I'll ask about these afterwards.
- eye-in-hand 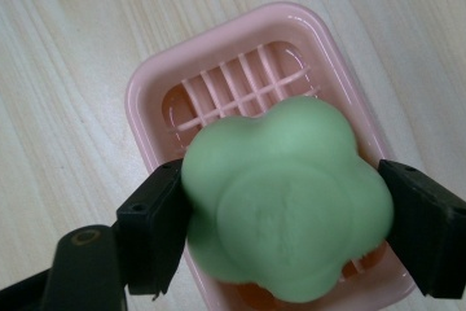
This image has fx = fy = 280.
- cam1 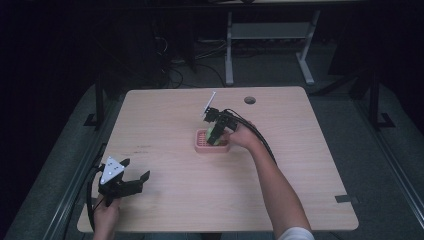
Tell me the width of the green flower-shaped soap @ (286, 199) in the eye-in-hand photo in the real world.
Around 2.0 inches.

